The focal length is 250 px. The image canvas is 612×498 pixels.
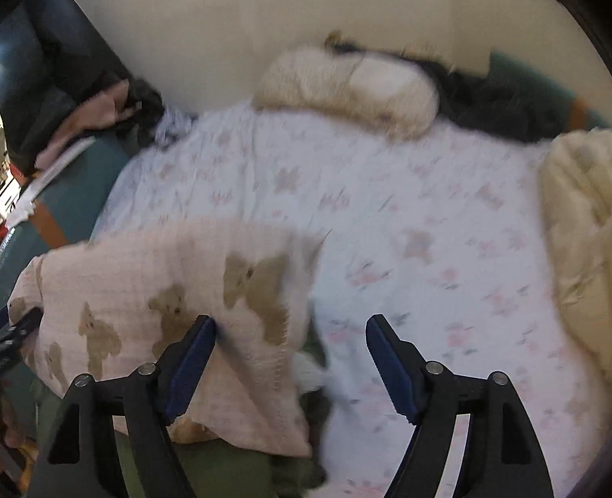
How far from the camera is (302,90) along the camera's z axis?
2.055ft

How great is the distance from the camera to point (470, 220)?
0.33 metres

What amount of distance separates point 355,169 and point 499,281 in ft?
1.02

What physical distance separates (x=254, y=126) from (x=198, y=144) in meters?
0.18

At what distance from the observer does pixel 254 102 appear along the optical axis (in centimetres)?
76.1

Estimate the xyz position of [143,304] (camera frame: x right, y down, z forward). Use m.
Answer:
(-0.096, 0.033, 0.123)

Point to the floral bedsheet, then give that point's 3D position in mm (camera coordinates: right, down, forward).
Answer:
(400, 236), at (133, -18, 332)

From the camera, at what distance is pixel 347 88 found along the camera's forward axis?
1.733 ft

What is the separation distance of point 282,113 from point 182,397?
0.77 meters

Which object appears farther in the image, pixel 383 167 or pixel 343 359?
pixel 383 167

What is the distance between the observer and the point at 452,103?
507 mm

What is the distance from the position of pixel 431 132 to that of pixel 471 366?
0.52 metres

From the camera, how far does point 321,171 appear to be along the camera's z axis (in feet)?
1.47

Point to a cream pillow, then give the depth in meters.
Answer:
[348, 87], 0.524 meters

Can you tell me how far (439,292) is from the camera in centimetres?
27.1

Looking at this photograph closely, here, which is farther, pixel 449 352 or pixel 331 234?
pixel 331 234

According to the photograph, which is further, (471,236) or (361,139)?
(361,139)

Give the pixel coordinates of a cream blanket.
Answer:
[582, 228]

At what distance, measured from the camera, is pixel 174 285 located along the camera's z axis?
122 millimetres

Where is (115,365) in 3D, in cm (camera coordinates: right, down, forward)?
(-12.7, 7.8, 11.7)
